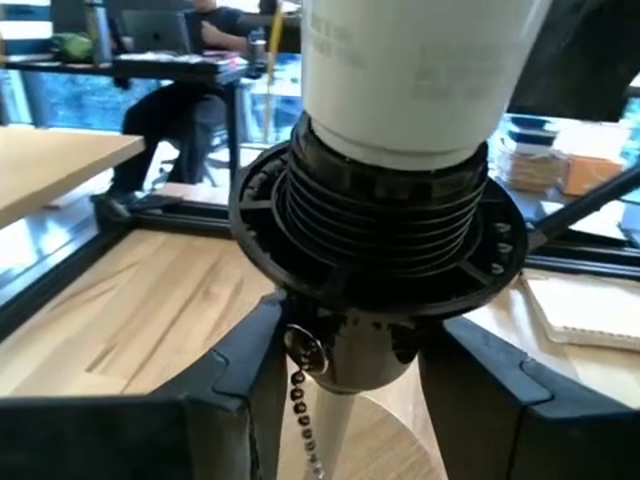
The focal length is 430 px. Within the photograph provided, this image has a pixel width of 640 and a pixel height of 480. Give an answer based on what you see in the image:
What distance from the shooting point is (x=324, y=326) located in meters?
0.088

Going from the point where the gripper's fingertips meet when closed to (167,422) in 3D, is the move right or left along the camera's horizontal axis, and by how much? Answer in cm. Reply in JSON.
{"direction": "left", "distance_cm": 1.9}

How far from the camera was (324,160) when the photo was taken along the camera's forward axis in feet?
0.248

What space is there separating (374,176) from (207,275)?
0.472 m

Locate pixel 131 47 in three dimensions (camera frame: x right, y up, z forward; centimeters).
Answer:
(-93.2, 95.0, 208.8)

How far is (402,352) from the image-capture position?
0.312ft

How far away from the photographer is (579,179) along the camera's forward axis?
8.585 feet

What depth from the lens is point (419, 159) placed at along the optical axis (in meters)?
0.072

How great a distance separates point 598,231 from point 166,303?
1.908 ft

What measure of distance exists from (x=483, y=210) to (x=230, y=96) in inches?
86.13

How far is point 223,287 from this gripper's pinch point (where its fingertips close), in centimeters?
40.8

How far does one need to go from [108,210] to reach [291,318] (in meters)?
0.588

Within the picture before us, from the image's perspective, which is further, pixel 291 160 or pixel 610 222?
pixel 610 222

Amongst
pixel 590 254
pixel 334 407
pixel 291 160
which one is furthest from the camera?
pixel 590 254

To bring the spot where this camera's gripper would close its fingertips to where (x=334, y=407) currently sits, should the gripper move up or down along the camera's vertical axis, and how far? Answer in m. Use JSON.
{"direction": "down", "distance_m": 0.021}

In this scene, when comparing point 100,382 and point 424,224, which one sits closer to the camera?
point 424,224

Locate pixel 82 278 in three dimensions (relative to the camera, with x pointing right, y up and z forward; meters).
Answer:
(-0.283, -0.045, 0.499)

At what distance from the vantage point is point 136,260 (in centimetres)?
53.9

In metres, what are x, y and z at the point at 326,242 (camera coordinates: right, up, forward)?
(0.001, 0.000, 0.080)

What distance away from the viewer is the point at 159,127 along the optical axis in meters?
2.260

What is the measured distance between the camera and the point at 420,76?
63mm

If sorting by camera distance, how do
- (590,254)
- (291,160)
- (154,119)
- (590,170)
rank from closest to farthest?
1. (291,160)
2. (590,254)
3. (154,119)
4. (590,170)

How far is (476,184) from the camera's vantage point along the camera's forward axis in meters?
0.079

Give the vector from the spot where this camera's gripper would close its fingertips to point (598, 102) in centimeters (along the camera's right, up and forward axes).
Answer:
(8.1, 6.3, 2.9)

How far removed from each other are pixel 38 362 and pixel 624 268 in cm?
65.8

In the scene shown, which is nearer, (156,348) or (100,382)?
(100,382)

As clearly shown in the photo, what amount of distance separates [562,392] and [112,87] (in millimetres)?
3147
